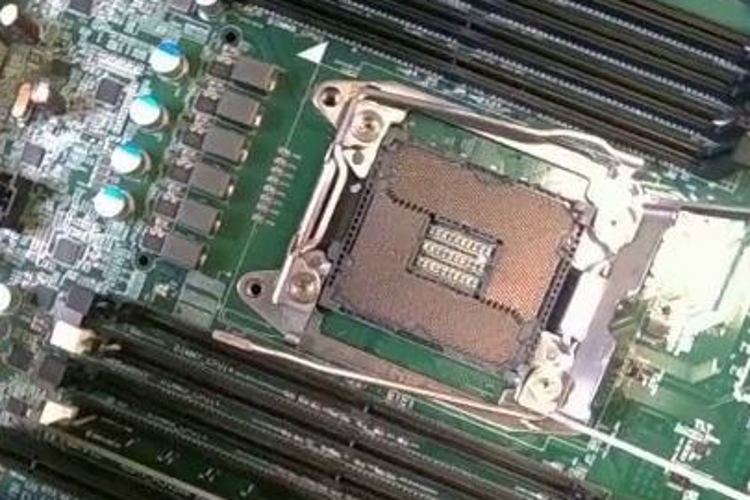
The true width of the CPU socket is 6 cm.
